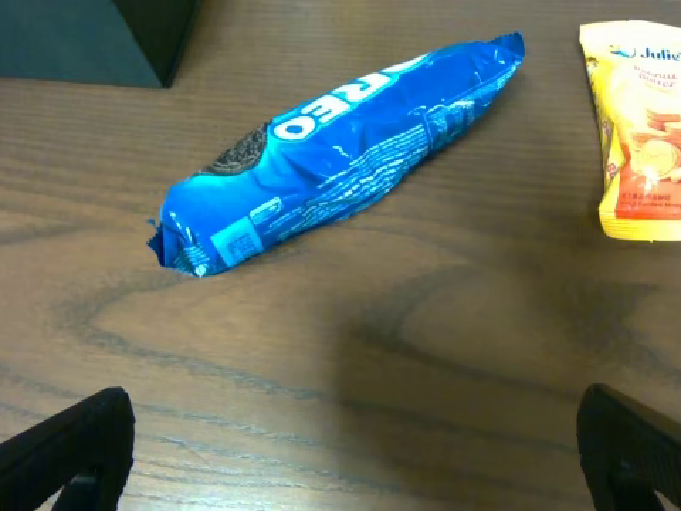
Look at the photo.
> Estimate how much forward motion is left before the fingertips draw even with the blue Oreo pack seen at (x=311, y=169).
[1] 22.3 cm
[2] 42.3 cm
[3] 11.7 cm
3
> Could you tell me the side and height adjustment to line the gripper up with the blue Oreo pack seen at (x=311, y=169)?
[1] left by 1.6 cm and down by 2.3 cm
[2] left by 1.6 cm and up by 2.3 cm
2
